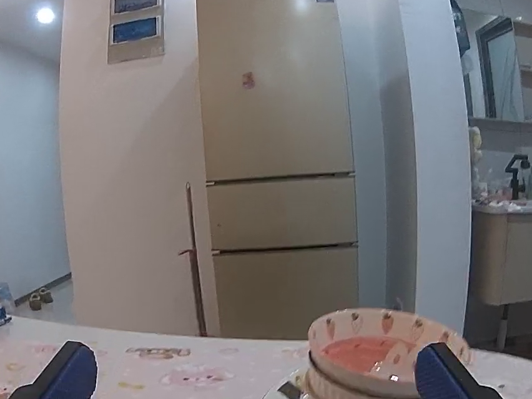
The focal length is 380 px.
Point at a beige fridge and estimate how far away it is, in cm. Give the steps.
Position in the image: (276, 120)
Endpoints: (204, 158), (351, 149)
Size in the image = sqrt((351 - 204)^2 + (158 - 149)^2) = 147 px
Real size: about 51.6 cm
Depth = focal length * real size / size in the image = 380 * 51.6 / 147 = 133.4 cm
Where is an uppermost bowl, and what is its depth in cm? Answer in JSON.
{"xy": [366, 348], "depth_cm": 31.4}
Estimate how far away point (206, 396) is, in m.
0.415
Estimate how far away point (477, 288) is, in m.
1.482
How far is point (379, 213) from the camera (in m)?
1.824
